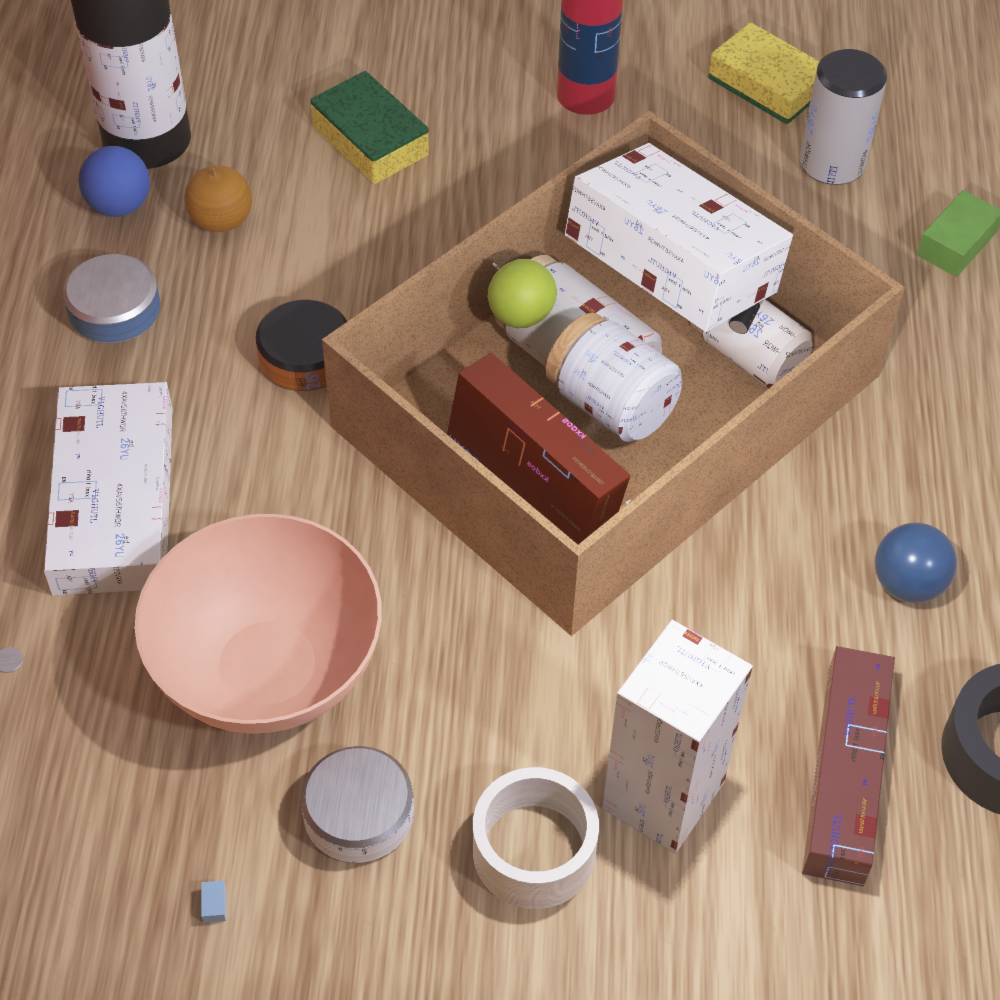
The distance from the camera to the box at (849, 767) comes out to 1.4 metres.
From the lens, the can at (296, 343) is about 1.7 metres away.
In this image, the depth of point (161, 639) is roughly 1.5 metres.
